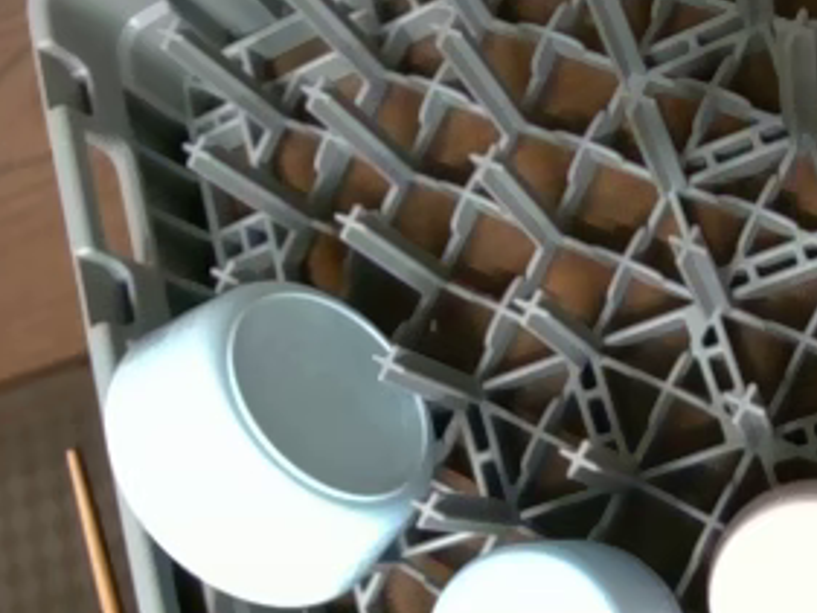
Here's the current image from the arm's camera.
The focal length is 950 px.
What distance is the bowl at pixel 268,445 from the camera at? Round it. approximately 28cm
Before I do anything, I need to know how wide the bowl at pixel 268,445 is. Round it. approximately 10cm
